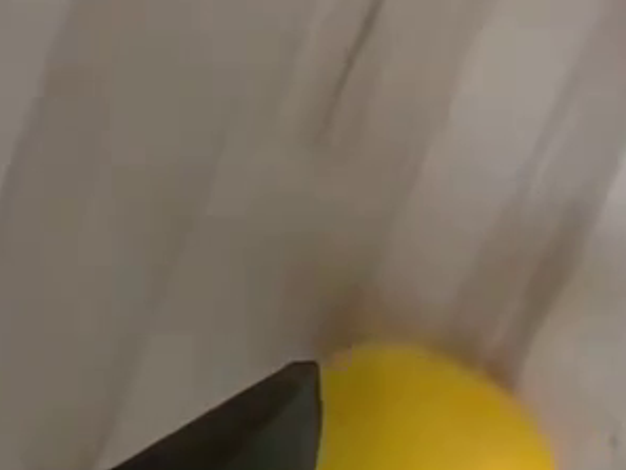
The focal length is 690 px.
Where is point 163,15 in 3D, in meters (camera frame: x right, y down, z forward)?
(-0.034, -0.052, 0.176)

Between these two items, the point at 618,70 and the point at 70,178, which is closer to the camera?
the point at 618,70

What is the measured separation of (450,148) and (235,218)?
0.185 ft

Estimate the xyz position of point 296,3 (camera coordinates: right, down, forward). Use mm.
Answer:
(-3, -55, 171)

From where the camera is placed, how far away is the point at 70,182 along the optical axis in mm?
184

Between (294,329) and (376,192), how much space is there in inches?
1.62

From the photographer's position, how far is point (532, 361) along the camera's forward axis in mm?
170

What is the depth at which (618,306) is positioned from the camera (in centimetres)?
16.5

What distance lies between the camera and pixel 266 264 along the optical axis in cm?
17.8

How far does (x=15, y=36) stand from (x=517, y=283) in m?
0.136

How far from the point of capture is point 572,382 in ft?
0.553

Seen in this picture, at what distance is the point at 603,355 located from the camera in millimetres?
167

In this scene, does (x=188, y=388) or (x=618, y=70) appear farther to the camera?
(x=188, y=388)

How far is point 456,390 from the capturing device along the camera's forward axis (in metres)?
0.144

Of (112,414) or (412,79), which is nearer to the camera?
(412,79)

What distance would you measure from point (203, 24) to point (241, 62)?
1.2 cm

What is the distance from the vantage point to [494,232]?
0.168 metres

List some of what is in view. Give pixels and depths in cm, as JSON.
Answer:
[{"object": "lemon", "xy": [433, 464], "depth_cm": 13.5}]
